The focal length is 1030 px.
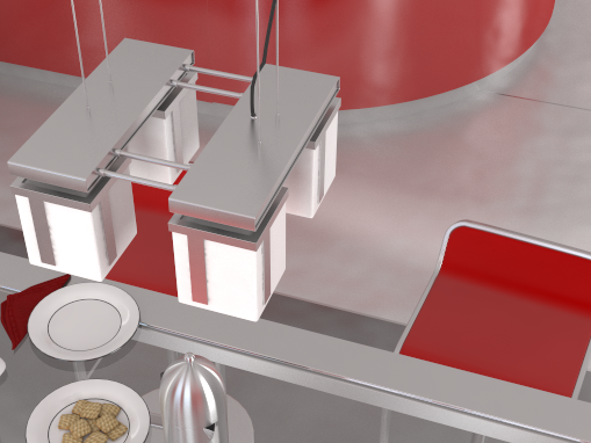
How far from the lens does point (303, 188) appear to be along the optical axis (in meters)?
1.30

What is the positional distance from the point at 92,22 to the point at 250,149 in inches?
127

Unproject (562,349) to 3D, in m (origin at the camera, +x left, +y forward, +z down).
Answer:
(-0.59, 2.30, 0.28)

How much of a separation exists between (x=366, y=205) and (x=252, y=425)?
216cm

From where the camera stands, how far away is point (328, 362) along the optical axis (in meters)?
1.91

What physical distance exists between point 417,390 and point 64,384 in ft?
2.10

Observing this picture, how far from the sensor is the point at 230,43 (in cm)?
405

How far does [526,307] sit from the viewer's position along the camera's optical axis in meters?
2.40

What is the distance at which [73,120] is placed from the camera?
4.01 feet

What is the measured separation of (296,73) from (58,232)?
0.36 metres

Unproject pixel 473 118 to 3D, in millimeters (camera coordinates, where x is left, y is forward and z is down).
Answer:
(-740, 4338, -428)

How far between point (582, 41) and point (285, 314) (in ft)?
7.47

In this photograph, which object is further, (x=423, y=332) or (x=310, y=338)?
(x=423, y=332)

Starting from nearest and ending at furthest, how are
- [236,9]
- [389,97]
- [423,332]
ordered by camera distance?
[423,332] < [236,9] < [389,97]

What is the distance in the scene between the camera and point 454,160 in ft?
13.5

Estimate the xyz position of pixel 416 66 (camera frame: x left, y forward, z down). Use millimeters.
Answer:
(-484, 4168, -622)

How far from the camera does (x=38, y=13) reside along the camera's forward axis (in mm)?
4276

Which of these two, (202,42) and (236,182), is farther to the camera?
(202,42)

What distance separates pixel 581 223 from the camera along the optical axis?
381cm

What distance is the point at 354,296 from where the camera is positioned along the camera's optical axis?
350cm

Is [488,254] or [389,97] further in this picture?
[389,97]

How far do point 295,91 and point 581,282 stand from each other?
4.35 feet

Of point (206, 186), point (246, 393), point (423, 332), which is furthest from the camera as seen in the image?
point (423, 332)
